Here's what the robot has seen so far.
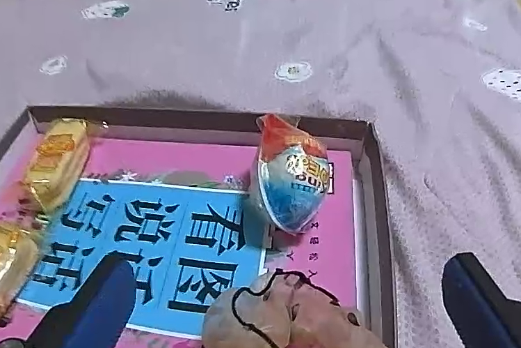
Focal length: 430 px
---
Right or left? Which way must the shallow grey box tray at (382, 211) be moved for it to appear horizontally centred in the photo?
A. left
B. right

A

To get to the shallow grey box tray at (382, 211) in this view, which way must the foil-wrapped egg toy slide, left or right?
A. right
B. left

A

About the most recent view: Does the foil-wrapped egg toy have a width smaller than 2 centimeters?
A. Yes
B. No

B

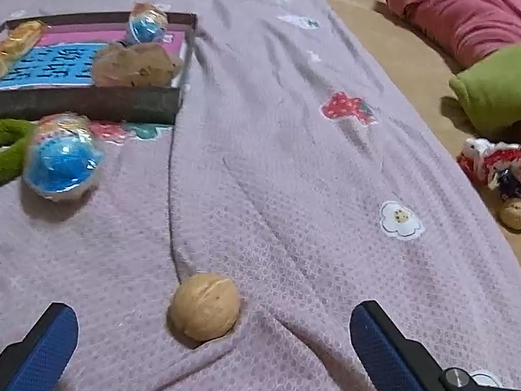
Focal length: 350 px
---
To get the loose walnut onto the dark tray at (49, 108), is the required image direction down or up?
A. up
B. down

A

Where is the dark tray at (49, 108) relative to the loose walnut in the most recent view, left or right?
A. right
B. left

B

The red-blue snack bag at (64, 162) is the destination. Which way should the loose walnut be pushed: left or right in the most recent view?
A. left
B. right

A

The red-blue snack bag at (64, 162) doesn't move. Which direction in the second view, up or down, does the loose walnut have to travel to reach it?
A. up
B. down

A

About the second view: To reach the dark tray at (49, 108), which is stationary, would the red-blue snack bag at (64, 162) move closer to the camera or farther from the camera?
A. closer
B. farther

B

